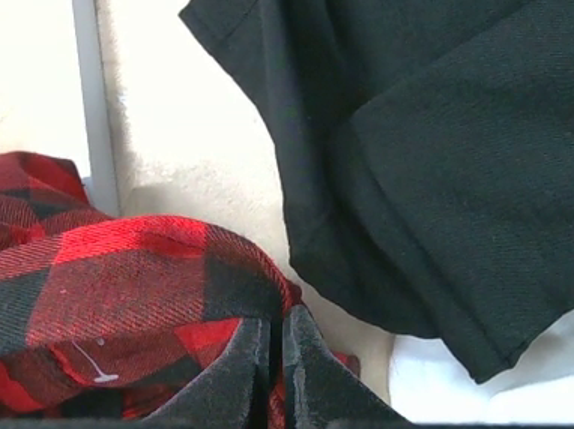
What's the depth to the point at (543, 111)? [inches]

7.1 in or so.

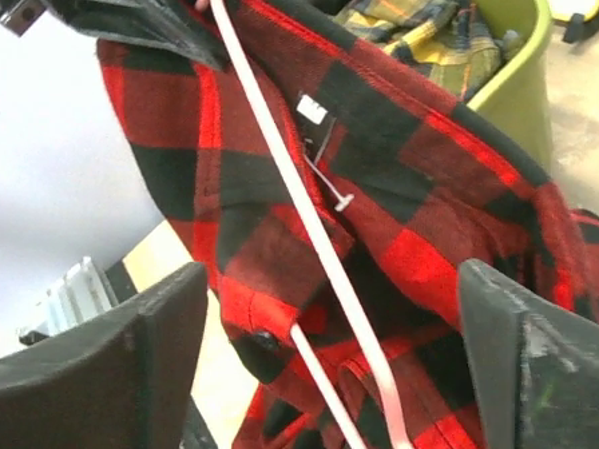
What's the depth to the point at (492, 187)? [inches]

6.8 in or so.

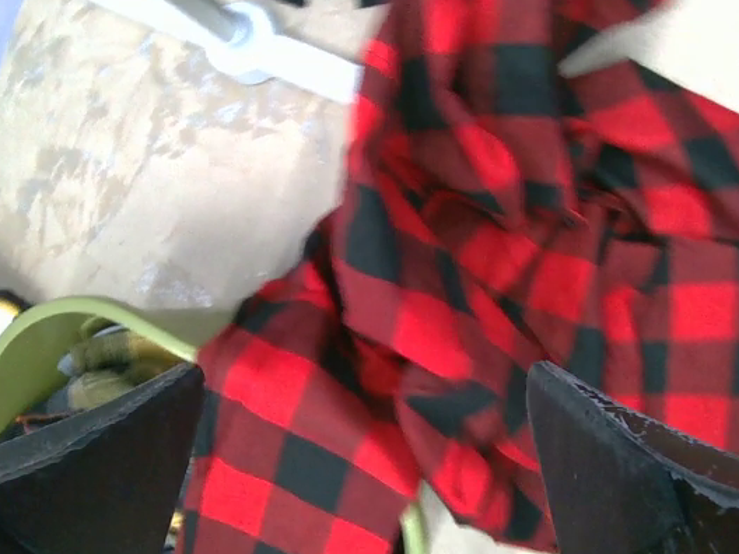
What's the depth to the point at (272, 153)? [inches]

18.0 in or so.

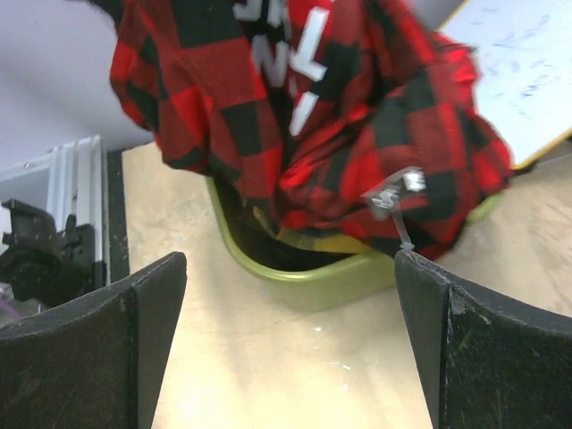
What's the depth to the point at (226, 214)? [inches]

13.2 in or so.

